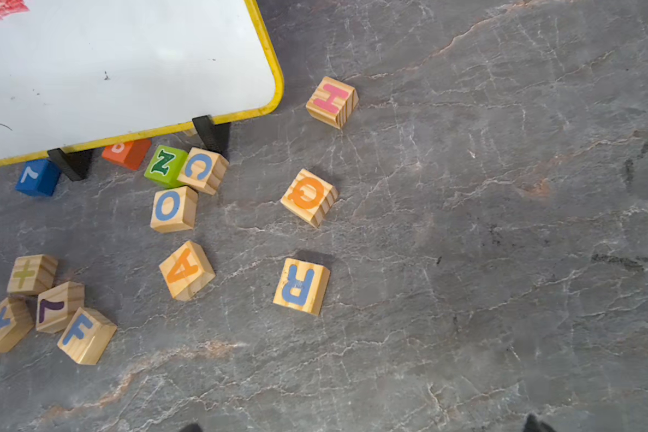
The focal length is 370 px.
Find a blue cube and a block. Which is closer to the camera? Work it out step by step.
Blue cube: at (37, 178), depth ≈ 33.7 cm
Block: at (186, 270), depth ≈ 26.9 cm
Comparison: 26.9 < 33.7
Closer to the camera: block
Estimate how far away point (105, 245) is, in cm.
31.3
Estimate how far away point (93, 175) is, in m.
0.342
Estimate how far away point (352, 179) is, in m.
0.275
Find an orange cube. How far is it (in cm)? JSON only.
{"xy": [125, 152], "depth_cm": 32.2}
